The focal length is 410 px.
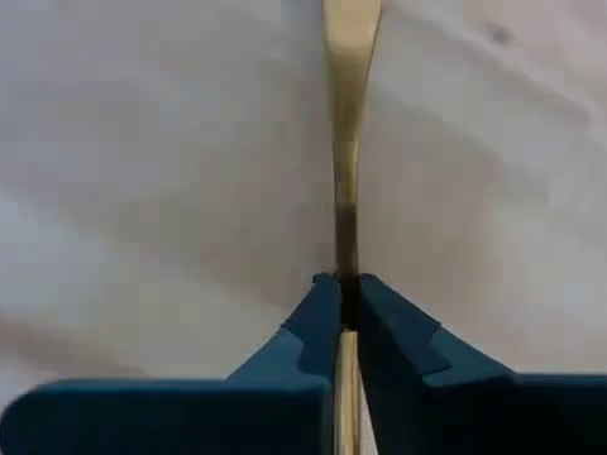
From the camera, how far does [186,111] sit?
0.361 feet

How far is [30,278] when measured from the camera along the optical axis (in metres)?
0.119

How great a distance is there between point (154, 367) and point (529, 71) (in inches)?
5.32

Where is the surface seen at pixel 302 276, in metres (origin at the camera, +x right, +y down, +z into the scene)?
(0.000, 0.014, 0.119)

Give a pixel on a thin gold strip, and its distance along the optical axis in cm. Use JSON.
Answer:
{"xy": [348, 114], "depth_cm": 10.9}

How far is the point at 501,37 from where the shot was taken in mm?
105

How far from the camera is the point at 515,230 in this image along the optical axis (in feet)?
0.379

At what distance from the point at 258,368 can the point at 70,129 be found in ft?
0.287

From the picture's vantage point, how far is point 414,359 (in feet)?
0.204

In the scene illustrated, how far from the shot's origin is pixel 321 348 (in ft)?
0.220

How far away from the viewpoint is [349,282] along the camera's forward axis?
0.101 metres

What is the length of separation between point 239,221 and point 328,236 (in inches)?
0.99

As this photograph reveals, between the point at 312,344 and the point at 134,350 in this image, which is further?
the point at 134,350

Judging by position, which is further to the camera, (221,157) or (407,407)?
(221,157)

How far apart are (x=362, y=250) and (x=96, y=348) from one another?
3.28 inches

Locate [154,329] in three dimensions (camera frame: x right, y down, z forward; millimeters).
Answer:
(-43, 30, 122)

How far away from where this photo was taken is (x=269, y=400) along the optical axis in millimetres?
35
